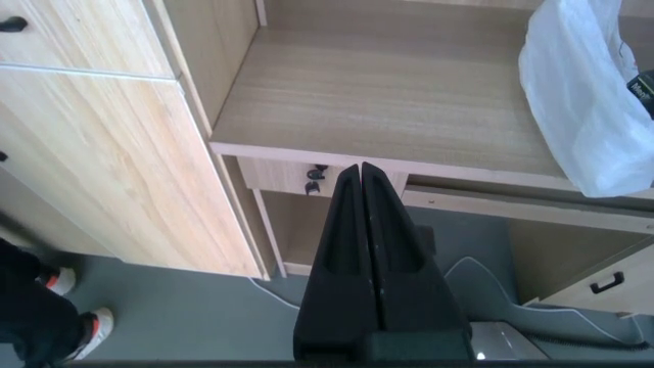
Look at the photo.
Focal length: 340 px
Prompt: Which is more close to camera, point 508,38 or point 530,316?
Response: Between point 508,38 and point 530,316, the one that comes first in depth is point 508,38.

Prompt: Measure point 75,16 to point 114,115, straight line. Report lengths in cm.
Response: Point 75,16 and point 114,115 sit about 15.1 cm from each other.

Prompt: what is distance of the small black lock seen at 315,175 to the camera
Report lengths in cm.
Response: Along the camera's viewing axis, the small black lock seen at 315,175 is 53.8 cm out.

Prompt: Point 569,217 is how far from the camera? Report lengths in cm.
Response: In this image, the depth of point 569,217 is roughly 59.2 cm.

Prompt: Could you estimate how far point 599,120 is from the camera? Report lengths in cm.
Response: The estimated depth of point 599,120 from the camera is 40.9 cm.

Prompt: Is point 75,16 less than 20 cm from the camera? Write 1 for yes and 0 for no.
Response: 0

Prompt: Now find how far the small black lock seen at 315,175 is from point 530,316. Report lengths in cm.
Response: The Euclidean distance from point 530,316 to the small black lock seen at 315,175 measures 92.6 cm.

